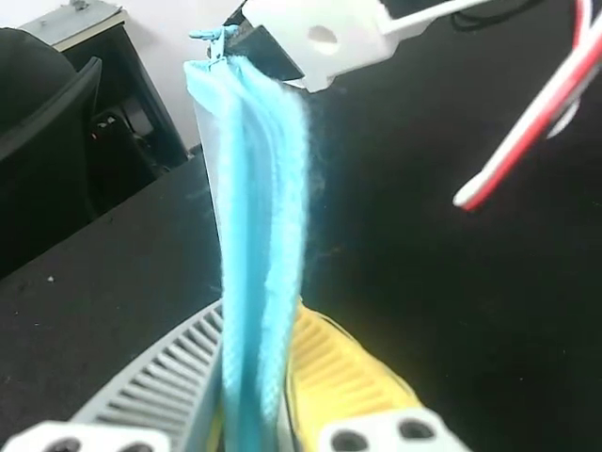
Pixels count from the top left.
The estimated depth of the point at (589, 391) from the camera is 22.6 centimeters.
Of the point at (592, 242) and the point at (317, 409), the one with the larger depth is the point at (592, 242).
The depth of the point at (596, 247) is 28.2 centimeters.
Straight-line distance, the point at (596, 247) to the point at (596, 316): 5.3 centimeters.
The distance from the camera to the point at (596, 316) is 25.2 centimeters.
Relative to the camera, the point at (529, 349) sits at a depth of 24.7 centimeters.
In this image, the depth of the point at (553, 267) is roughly 28.0 centimeters.
